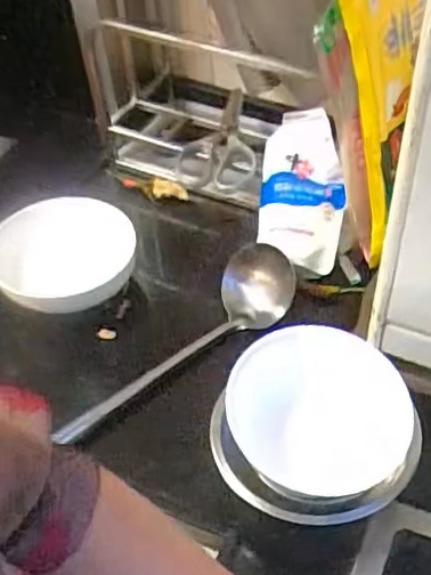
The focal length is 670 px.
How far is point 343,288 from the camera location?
2.440 feet

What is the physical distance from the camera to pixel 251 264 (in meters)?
0.726

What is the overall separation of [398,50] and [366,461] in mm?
390

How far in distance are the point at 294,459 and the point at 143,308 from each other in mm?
505

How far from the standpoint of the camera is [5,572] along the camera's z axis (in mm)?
303

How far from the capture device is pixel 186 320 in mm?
1033

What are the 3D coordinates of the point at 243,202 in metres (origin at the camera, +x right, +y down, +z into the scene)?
(0.038, -0.103, 0.863)

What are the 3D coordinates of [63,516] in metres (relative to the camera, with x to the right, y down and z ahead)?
(-0.086, 0.131, 0.380)

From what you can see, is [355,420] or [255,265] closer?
[355,420]

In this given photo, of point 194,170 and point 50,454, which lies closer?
point 50,454

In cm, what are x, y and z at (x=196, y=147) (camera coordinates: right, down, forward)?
(-1.9, -16.3, 84.3)

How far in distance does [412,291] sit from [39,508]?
1.160 ft

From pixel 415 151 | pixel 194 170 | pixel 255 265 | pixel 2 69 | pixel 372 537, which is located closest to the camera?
pixel 415 151

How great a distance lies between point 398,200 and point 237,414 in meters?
0.219

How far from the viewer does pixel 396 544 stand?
0.552m

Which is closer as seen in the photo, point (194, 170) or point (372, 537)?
point (372, 537)

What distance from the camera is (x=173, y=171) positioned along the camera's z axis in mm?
897

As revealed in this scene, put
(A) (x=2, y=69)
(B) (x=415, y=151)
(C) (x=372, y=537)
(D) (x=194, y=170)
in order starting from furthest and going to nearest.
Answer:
(A) (x=2, y=69) > (D) (x=194, y=170) > (C) (x=372, y=537) > (B) (x=415, y=151)

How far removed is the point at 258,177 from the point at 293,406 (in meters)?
0.345

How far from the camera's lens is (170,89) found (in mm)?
985

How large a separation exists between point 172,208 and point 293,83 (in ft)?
0.710

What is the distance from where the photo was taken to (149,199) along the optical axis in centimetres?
90.5

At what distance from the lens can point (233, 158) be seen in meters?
0.845
